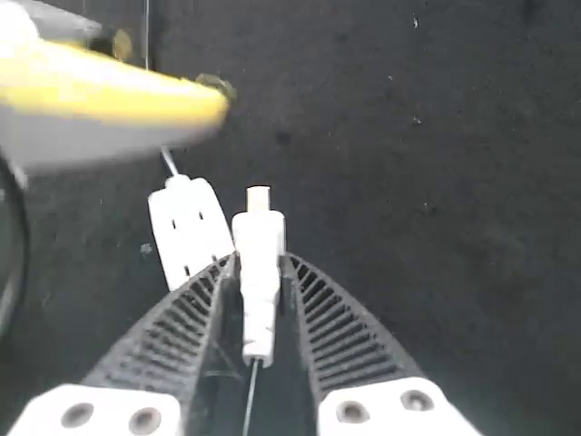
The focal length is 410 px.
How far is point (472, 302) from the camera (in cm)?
18.1
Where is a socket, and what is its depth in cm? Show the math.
Location: (189, 228)
Edges: (153, 234), (223, 213)
Apparent size = √((223 − 153)² + (234 − 213)²) = 73 px
True size ≈ 3.1 cm
Depth = focal length × true size ÷ apparent size = 410 × 3.1 ÷ 73 = 17.4 cm
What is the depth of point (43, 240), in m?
0.19
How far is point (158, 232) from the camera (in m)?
0.18
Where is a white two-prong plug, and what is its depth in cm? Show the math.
Location: (259, 273)
Edges: (257, 186), (262, 360)
Apparent size = √((262 − 257)² + (360 − 186)²) = 174 px
True size ≈ 5.0 cm
Depth = focal length × true size ÷ apparent size = 410 × 5.0 ÷ 174 = 11.8 cm
